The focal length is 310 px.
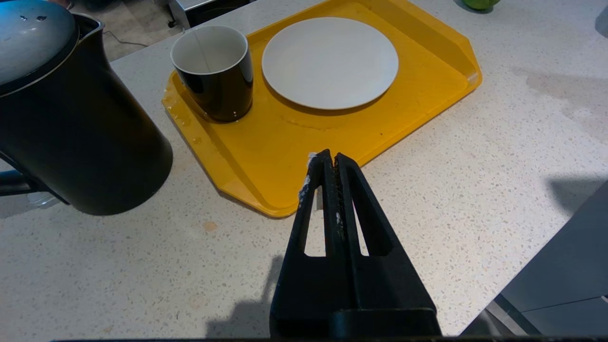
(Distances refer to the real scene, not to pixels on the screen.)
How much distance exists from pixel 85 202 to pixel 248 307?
210 millimetres

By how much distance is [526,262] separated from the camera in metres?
0.324

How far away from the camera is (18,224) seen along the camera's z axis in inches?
13.95

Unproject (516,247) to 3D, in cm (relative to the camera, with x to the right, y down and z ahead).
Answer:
(22.9, 8.1, 33.3)

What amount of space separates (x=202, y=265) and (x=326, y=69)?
0.320 m

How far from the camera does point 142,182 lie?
34.9 centimetres

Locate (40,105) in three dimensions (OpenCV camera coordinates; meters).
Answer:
(-0.202, -0.051, 0.235)

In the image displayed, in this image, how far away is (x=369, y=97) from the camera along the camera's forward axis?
43.0 centimetres

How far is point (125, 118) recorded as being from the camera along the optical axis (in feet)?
0.982

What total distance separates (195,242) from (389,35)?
44.5 centimetres

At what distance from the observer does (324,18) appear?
0.514 meters

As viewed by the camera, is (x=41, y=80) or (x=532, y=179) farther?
(x=532, y=179)

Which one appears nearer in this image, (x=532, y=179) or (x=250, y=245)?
(x=250, y=245)

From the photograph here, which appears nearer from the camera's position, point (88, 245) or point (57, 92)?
point (57, 92)

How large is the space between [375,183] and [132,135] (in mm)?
272

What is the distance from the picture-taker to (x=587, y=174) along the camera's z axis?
0.380 metres

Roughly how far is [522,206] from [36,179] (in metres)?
0.519

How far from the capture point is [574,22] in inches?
21.22

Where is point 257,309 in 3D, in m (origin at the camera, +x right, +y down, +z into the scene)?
(-0.046, 0.134, 0.303)

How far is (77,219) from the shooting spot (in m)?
0.357

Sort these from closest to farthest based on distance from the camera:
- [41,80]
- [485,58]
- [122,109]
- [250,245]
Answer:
1. [41,80]
2. [122,109]
3. [250,245]
4. [485,58]

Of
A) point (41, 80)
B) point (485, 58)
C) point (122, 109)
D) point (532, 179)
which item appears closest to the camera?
point (41, 80)

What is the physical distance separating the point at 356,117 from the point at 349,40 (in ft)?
0.490
